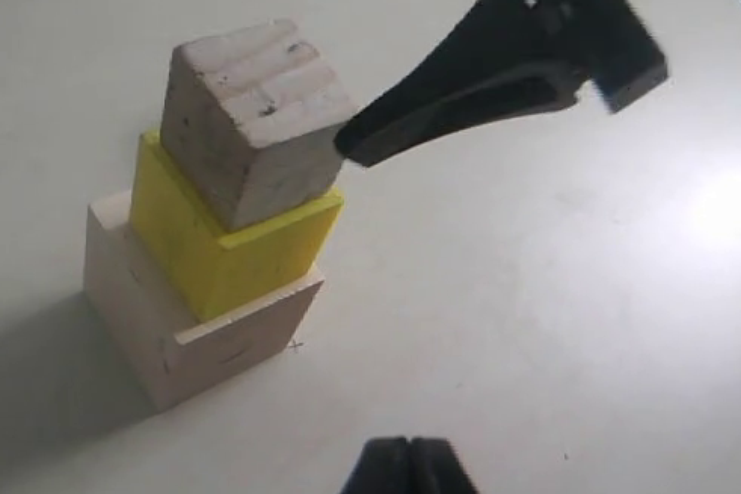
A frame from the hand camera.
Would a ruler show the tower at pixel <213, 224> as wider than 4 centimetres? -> yes
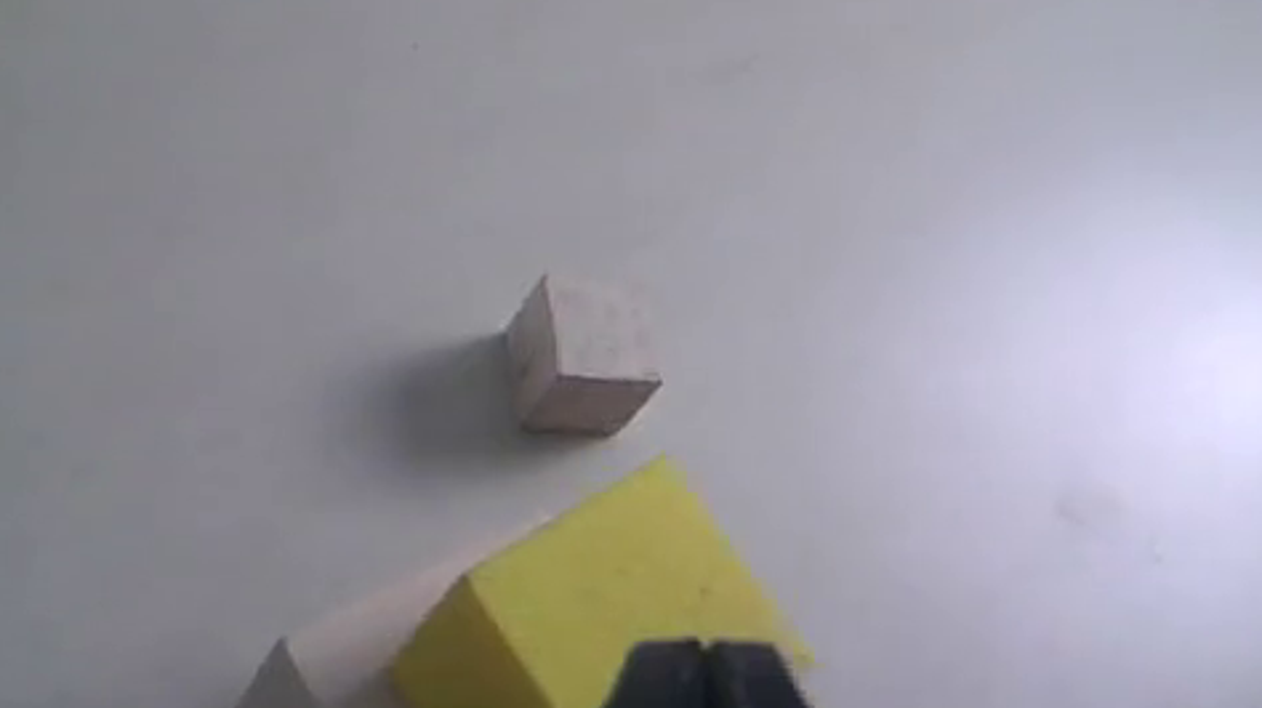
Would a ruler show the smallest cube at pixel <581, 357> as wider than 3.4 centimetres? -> yes
